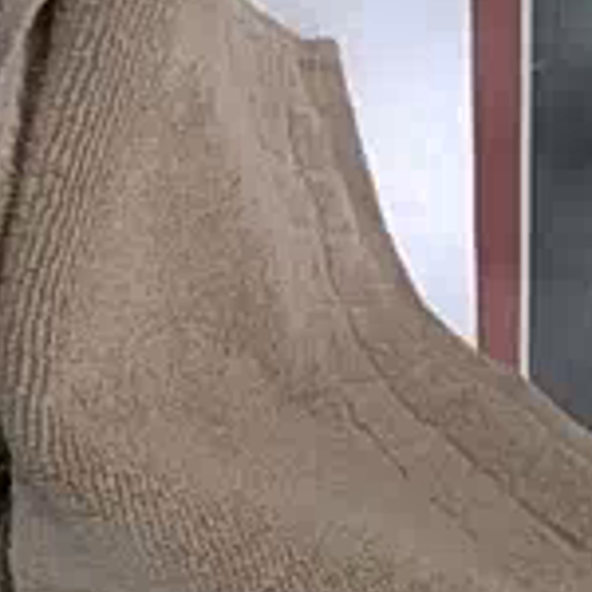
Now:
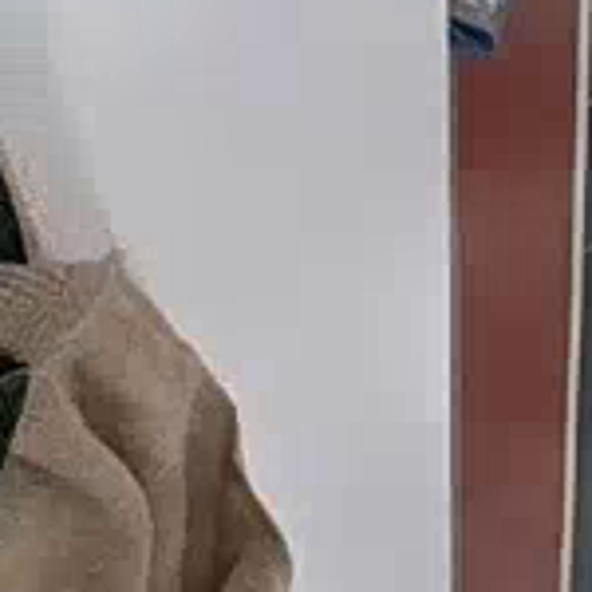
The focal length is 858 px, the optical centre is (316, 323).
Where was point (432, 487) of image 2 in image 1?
[453, 113]
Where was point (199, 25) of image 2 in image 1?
out of view
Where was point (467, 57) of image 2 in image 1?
out of view
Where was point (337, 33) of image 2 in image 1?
out of view
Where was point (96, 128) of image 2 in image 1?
out of view
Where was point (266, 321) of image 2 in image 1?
out of view
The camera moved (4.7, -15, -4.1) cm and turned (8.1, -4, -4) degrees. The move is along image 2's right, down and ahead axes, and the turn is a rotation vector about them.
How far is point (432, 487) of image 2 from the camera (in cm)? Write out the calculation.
Match in image 1: (453, 113)
Lens distortion: small
Corrected for the turn = (453, 113) rotated by (-8.1, 4, 4) degrees = (521, 248)
Shift in y = 248 − 487 = -239 px
Pixels from centre = 248 − 323 = -75 px
Depth = (focal length × move down − pixels from centre × move ahead) / shift = (858 × (-15) − (-75) × (-4.1)) / (-239) = (-12870 − 307.5) / (-239) = -13177.5 / (-239) = 55.1 cm
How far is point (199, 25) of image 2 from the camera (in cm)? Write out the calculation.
Match in image 1: out of view, so can't triangulate
Estimated depth ≈ 34.1 cm
